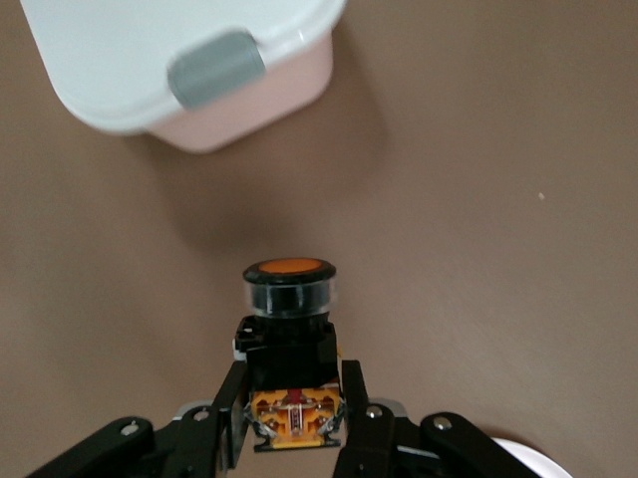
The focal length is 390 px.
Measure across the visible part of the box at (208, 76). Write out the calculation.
Physical span ~ 24.2 cm
Opposite edges: (48, 76), (331, 76)
Apparent span = 331 - 48 = 283 px
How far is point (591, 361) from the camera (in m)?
0.355
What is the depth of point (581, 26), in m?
0.388
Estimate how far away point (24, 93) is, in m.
0.465
